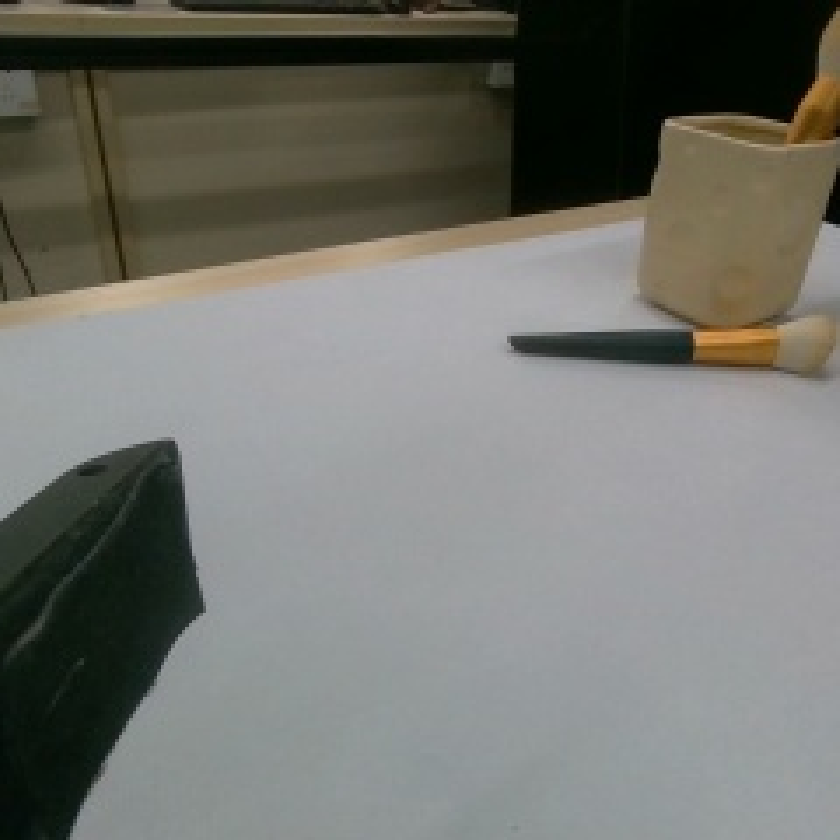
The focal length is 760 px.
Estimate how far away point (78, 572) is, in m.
0.071
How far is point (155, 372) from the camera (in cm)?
37.1
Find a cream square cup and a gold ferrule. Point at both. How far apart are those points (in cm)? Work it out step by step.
Cream square cup: pixel (743, 187), depth ~ 40.3 cm
Gold ferrule: pixel (747, 348), depth ~ 40.6 cm
Gap in the image plane ~ 8.6 cm
Depth gap = 40.6 - 40.3 = 0.3 cm
Distance = sqrt(gap in the image plane**2 + depth gap**2) = sqrt(8.6**2 + 0.3**2) = 8.6 cm
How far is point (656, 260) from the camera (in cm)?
46.1
